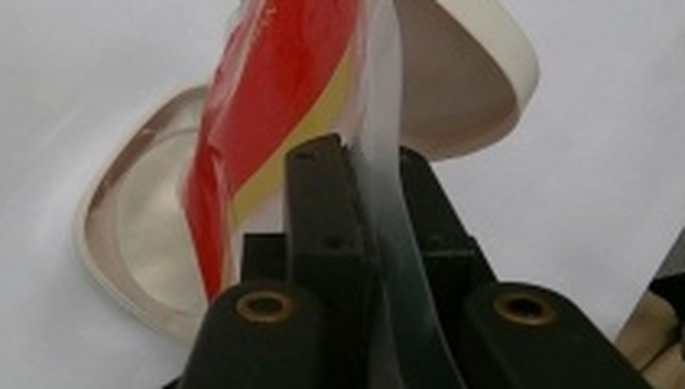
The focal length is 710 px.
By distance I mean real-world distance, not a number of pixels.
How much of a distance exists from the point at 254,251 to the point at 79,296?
214 mm

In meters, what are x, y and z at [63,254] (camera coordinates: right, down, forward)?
(-0.116, 0.025, 0.282)

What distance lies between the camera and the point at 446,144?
192 mm

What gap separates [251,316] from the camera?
0.073 metres

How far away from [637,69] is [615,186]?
0.068 m

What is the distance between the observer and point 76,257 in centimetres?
28.4

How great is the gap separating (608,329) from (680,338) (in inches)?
4.87

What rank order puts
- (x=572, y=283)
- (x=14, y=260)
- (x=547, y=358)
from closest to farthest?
(x=547, y=358) < (x=14, y=260) < (x=572, y=283)

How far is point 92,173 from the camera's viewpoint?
0.290m

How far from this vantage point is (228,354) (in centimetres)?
6.7

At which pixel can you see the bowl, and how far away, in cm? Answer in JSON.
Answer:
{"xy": [475, 43], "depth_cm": 15.6}

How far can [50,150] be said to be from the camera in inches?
11.18

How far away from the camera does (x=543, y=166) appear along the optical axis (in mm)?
375

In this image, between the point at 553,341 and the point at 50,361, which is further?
the point at 50,361

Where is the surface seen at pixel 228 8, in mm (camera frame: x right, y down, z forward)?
(-53, -86, 319)

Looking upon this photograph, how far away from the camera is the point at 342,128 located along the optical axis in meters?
0.119

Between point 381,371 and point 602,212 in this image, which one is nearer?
point 381,371

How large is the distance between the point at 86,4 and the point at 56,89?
4.0 cm
